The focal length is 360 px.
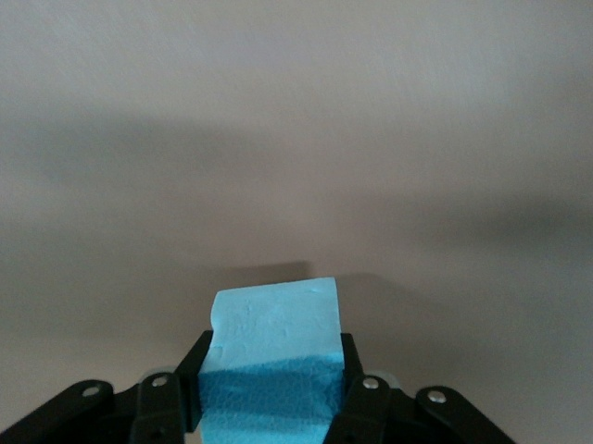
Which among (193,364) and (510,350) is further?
(510,350)

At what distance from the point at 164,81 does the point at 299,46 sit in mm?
70

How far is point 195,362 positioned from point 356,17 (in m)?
0.167

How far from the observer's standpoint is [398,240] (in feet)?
0.658

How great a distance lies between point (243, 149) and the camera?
188mm

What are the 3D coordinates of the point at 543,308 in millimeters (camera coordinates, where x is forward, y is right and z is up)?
(211, 144, -49)

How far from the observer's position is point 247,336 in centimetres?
13.3

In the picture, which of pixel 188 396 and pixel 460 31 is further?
pixel 460 31

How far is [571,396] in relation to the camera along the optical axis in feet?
0.748

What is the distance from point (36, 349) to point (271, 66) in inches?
8.83

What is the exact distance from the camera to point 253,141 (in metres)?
0.187

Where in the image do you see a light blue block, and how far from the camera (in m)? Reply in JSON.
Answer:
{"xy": [272, 323], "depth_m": 0.139}

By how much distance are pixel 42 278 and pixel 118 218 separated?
0.208 ft

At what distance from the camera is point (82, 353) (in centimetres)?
22.6

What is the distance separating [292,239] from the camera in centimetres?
20.1

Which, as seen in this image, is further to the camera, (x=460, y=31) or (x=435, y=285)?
(x=435, y=285)

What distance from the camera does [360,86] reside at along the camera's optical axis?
17.8cm

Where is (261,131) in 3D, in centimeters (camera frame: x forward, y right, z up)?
(18.5, -1.9, 4.9)
